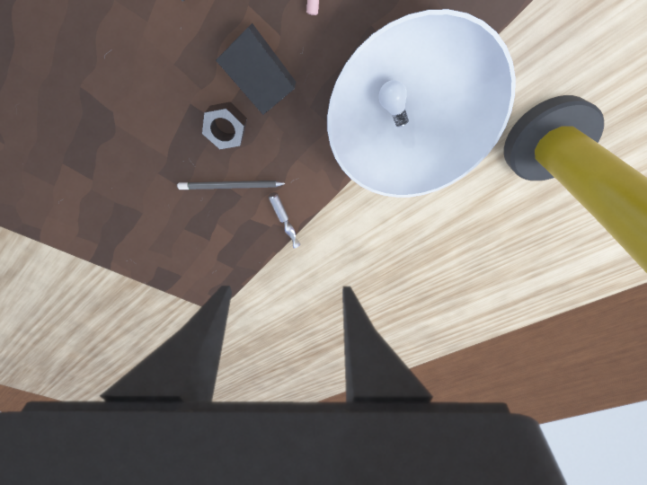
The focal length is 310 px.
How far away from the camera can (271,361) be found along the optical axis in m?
0.688

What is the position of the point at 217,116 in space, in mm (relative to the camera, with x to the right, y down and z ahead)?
(-105, -124, 307)

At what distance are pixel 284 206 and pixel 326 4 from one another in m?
0.216

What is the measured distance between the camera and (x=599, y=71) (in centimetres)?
30.2

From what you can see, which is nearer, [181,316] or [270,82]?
[270,82]

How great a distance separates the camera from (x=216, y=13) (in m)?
0.269

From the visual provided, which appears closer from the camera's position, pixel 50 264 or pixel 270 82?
pixel 270 82

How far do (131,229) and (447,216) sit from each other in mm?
432

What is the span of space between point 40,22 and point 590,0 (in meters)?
0.473

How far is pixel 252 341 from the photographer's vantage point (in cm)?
63.2

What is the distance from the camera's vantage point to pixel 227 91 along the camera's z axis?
311 mm

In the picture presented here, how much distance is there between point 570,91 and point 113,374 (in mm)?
959

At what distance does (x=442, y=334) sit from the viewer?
62.0 centimetres

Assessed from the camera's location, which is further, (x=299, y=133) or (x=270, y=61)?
(x=299, y=133)

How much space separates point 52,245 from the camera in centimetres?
44.9

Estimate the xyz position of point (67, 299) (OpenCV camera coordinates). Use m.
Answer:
(-0.436, 0.097, 0.533)

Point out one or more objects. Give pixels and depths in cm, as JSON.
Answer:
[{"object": "bulb", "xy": [394, 101], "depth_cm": 28.9}, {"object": "nut", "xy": [219, 135], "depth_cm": 33.0}, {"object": "bowl", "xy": [439, 103], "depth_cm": 31.7}, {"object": "block", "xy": [256, 70], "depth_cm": 27.8}, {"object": "pen", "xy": [229, 184], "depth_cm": 37.5}]

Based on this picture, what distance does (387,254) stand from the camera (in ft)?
1.535
